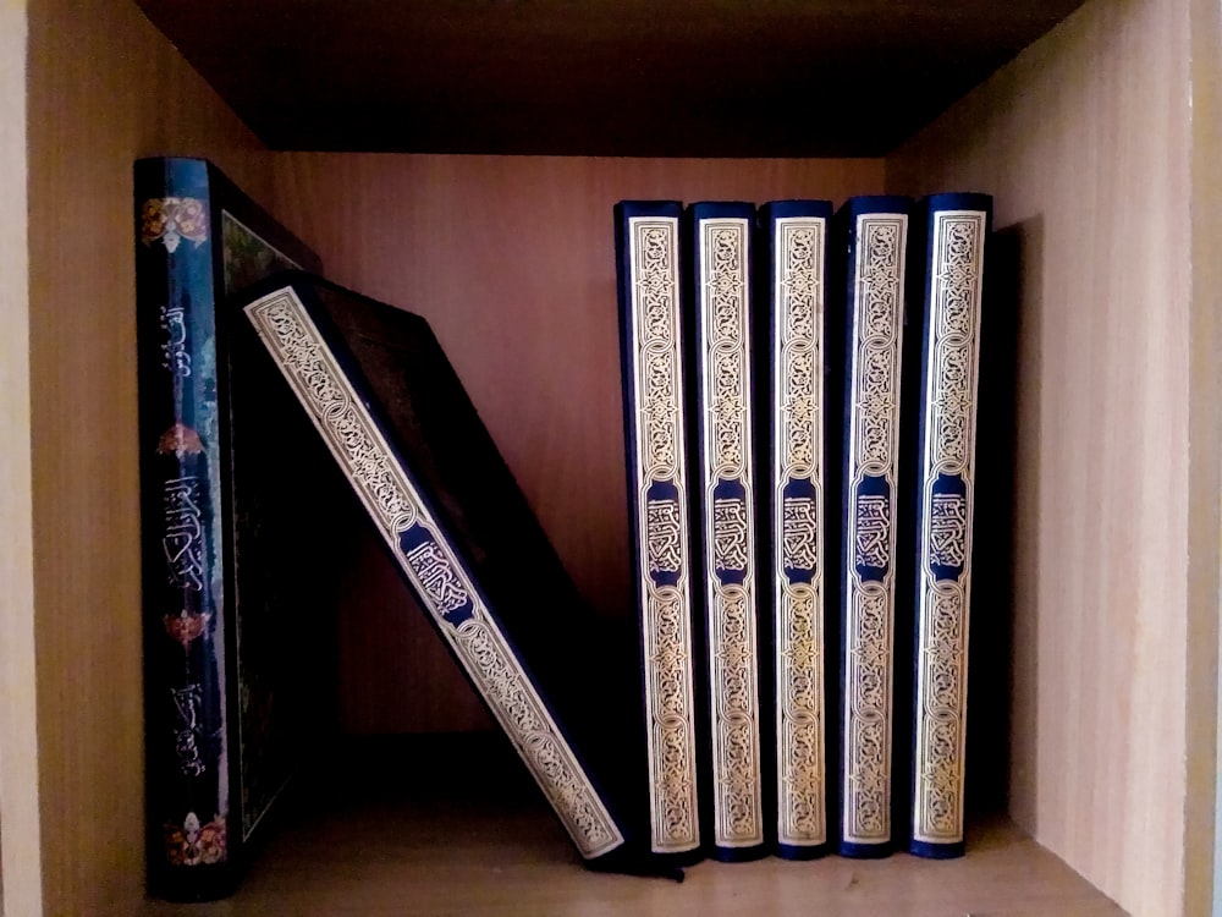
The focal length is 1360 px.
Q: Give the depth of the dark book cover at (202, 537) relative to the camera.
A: 49.6 cm
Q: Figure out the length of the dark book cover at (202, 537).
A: 26.5 cm
